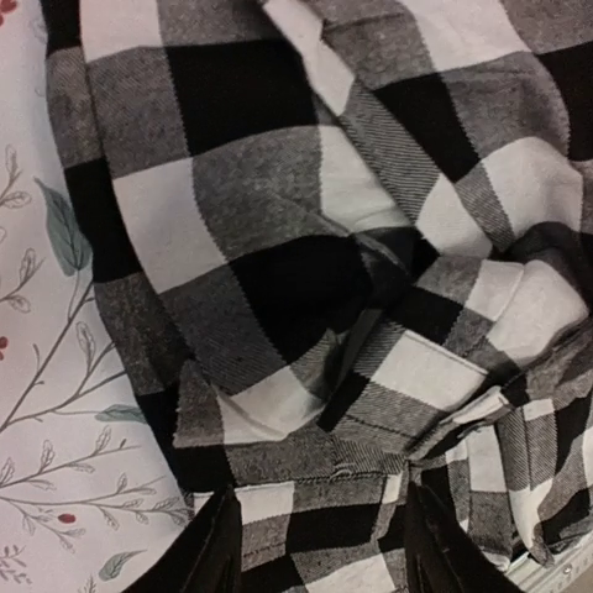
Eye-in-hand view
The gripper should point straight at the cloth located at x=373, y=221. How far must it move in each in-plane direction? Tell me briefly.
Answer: Roughly 1.5 centimeters to the right and 5.3 centimeters up.
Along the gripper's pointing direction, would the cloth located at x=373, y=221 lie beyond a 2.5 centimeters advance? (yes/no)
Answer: Yes.
